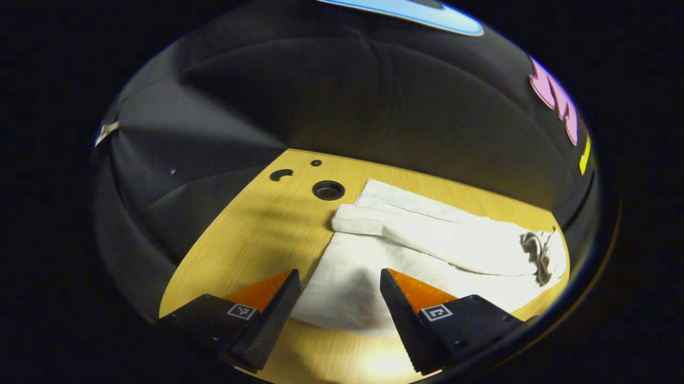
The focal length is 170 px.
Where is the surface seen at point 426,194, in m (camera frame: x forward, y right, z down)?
(0.310, 0.168, -0.002)

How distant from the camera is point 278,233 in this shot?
0.680 ft

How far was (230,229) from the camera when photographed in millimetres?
198

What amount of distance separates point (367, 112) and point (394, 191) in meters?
0.168

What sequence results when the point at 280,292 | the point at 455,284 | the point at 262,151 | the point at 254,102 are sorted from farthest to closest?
the point at 262,151, the point at 254,102, the point at 455,284, the point at 280,292

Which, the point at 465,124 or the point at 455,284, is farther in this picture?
the point at 465,124

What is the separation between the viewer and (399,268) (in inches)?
6.85

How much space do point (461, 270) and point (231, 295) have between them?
0.254 m

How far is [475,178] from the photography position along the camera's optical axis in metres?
0.330

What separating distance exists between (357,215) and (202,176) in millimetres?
398

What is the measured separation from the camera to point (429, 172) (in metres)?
0.363

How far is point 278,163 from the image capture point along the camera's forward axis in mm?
350

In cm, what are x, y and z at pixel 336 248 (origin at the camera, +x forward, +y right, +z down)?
(19.1, -0.5, 7.1)

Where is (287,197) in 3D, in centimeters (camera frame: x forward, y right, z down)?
(26.8, -8.7, 0.2)

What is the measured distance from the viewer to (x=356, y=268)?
0.171 meters

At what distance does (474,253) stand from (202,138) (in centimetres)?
57.9

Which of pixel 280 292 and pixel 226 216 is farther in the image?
pixel 226 216

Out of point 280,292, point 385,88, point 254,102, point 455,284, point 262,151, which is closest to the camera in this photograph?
point 280,292

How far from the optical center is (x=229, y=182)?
37.5 centimetres

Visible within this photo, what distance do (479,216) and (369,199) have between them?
0.233 meters

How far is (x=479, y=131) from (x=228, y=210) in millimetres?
466

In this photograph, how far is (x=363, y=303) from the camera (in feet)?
0.451
